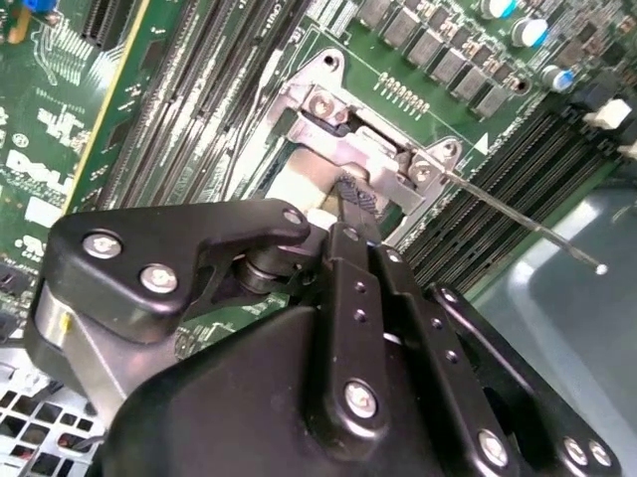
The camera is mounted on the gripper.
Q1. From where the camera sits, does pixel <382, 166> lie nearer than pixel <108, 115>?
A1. no

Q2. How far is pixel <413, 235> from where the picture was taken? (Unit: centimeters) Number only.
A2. 17.0

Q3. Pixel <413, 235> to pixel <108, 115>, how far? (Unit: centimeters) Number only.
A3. 12.1

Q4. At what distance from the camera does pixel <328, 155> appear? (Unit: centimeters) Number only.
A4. 14.6

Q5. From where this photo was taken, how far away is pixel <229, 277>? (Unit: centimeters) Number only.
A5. 10.9

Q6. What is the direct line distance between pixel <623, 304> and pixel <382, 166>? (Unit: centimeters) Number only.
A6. 9.7

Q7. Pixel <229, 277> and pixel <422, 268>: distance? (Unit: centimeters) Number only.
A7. 10.0

